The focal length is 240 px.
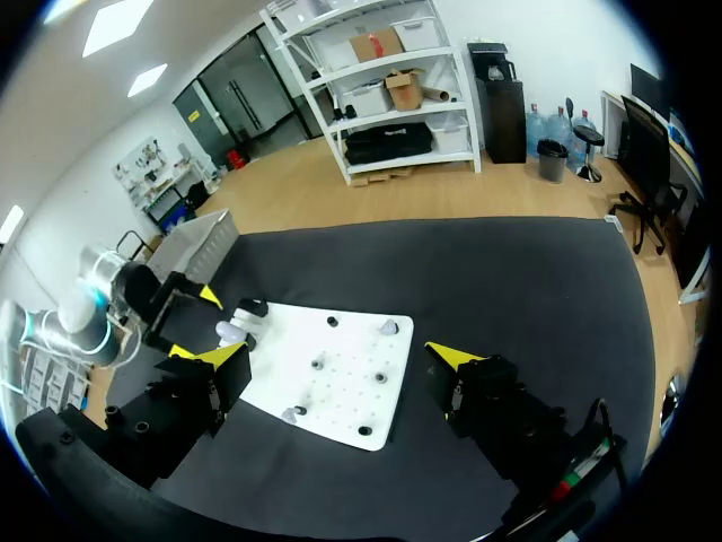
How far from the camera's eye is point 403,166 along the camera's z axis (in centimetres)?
190.2

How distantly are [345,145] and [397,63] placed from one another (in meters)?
0.868

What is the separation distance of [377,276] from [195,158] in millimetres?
4744

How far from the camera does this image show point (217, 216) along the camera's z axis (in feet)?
1.911

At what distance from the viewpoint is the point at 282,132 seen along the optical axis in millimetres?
3522

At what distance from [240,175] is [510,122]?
407.7 centimetres

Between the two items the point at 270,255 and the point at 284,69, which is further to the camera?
the point at 284,69

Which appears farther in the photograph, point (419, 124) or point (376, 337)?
point (419, 124)

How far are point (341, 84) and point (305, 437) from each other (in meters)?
2.225

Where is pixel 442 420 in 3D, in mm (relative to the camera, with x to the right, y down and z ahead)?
(97, 156, 186)

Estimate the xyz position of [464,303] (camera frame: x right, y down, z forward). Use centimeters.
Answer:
(14.3, 4.8, 26.2)

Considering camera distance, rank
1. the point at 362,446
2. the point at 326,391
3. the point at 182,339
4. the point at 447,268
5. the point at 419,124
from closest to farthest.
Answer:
the point at 362,446 → the point at 326,391 → the point at 447,268 → the point at 182,339 → the point at 419,124

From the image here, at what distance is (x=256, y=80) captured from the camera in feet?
8.652

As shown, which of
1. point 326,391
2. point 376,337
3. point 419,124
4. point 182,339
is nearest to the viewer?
point 326,391

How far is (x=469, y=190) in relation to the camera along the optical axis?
1.492m

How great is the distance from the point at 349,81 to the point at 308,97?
43.5 cm

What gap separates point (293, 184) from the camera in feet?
8.314

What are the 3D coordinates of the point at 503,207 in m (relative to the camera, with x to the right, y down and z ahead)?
(1.023, -0.368, 1.274)

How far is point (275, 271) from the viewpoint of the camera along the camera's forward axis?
0.437m

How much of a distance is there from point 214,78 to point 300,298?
4268 millimetres

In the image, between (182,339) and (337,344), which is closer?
(337,344)

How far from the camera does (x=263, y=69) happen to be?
248.0cm

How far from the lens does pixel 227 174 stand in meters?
4.278
